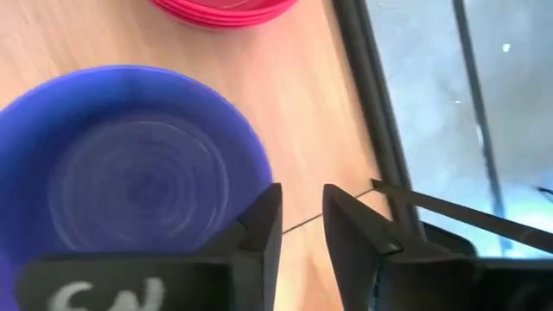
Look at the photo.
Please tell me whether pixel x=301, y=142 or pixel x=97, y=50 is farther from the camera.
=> Pixel x=301, y=142.
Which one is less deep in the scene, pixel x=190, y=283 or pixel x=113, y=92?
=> Pixel x=190, y=283.
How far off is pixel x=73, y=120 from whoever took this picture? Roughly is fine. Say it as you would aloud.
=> Thirteen centimetres.
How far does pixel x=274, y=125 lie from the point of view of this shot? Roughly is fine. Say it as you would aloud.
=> Twenty-one centimetres.
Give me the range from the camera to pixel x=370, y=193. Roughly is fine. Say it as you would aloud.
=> Twenty-four centimetres.
